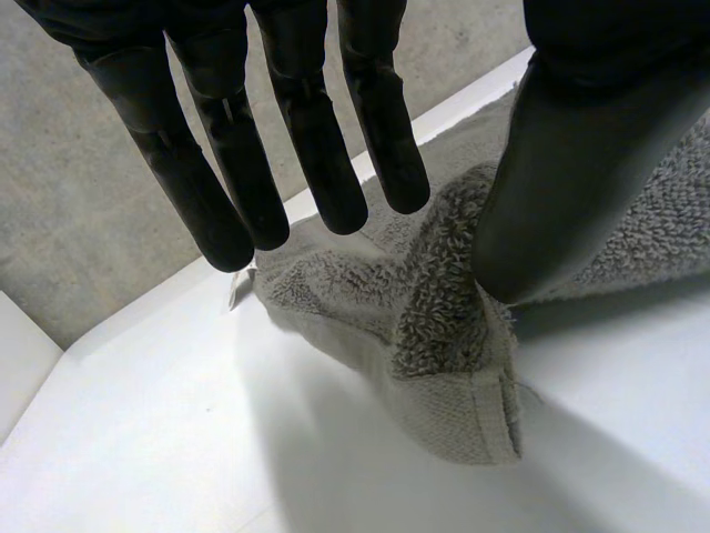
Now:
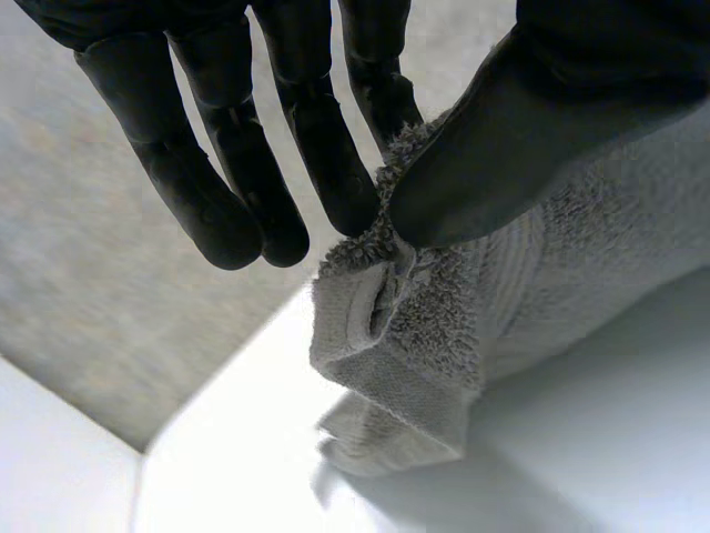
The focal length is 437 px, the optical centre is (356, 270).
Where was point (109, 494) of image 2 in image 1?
[0, 378]
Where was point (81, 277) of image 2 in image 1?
[24, 125]
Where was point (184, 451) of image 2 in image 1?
[103, 347]
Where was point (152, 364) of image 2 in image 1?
[94, 250]
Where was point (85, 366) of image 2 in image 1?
[13, 234]
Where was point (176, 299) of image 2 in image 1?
[136, 180]
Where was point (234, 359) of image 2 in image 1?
[191, 265]
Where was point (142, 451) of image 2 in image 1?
[64, 348]
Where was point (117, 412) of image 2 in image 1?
[43, 296]
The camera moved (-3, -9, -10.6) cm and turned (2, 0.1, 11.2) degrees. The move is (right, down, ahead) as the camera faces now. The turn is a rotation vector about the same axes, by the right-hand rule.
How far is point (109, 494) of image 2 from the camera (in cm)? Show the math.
In image 1: (0, 378)
Lens distortion: small
Without the rotation = (0, 378) rotated by (-2, -0.1, -11.2) degrees = (24, 463)
Shift in x = 24 - 109 = -85 px
Pixels from centre = 24 - 356 = -332 px
Depth = (focal length × move right - pixels from centre × move ahead) / shift = (437 × (-3) - (-332) × (-10.6)) / (-85) = (-1311 - 3519.2) / (-85) = -4830.2 / (-85) = 56.8 cm
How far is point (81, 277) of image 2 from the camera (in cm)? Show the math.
In image 1: (24, 125)
Lens distortion: small
Without the rotation = (24, 125) rotated by (-2, -0.1, -11.2) degrees = (5, 208)
Shift in x = 5 - 81 = -76 px
Pixels from centre = 5 - 356 = -351 px
Depth = (focal length × move right - pixels from centre × move ahead) / shift = (437 × (-3) - (-351) × (-10.6)) / (-76) = (-1311 - 3720.6) / (-76) = -5031.6 / (-76) = 66.2 cm
